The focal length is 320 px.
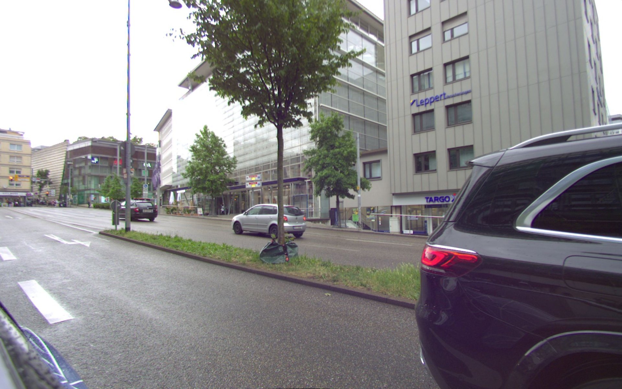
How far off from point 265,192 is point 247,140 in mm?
7474

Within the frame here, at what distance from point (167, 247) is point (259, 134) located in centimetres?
3241

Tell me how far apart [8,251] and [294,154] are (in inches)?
1057

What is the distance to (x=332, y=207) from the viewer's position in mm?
31404

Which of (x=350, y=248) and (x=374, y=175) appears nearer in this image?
(x=350, y=248)

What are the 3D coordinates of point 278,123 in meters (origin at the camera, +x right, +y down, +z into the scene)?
(-0.61, -1.49, 7.13)

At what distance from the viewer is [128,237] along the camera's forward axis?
11.6m

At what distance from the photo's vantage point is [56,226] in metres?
17.9

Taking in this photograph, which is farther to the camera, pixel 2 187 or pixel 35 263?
pixel 2 187

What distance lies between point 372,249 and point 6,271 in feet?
30.9

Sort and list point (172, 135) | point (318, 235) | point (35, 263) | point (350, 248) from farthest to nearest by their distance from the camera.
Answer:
point (172, 135) > point (318, 235) > point (350, 248) > point (35, 263)

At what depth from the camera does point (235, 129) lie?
148 ft

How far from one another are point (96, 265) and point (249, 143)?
3549cm

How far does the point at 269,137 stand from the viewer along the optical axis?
38506 mm

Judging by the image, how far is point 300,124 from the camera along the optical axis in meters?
7.44

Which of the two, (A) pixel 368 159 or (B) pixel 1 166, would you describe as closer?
(A) pixel 368 159

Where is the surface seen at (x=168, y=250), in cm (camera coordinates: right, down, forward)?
(-381, 153, 897)

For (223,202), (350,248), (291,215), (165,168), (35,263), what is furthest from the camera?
(165,168)

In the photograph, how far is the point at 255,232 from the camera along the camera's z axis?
46.4 ft

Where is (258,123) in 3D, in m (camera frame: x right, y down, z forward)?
(-1.23, -1.76, 8.32)

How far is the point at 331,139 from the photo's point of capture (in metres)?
21.6

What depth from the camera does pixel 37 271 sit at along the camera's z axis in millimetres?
6877

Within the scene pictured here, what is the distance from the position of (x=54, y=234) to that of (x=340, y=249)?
12.2 meters
